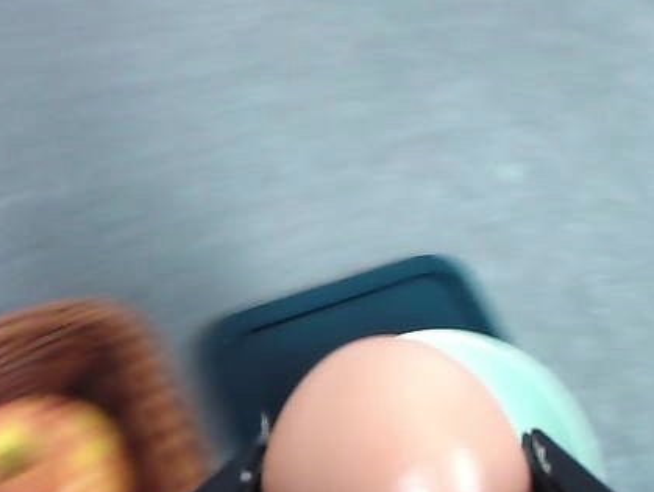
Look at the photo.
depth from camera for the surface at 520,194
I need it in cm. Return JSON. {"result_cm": 49.2}
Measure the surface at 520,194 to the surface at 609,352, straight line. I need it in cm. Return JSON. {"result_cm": 12.8}
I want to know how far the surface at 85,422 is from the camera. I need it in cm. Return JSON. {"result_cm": 28.1}
